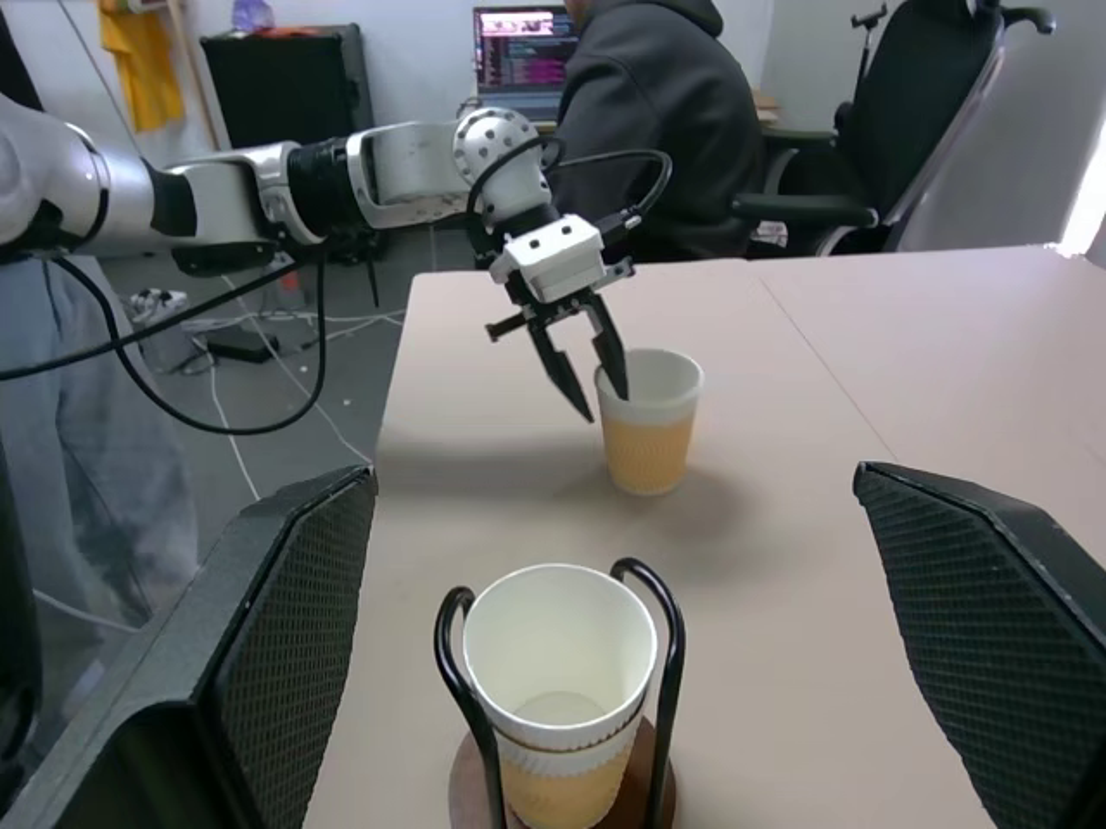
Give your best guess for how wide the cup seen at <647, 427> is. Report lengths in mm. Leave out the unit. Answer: 60
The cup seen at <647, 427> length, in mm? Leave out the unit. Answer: 99
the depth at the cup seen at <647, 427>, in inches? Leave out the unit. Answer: 17
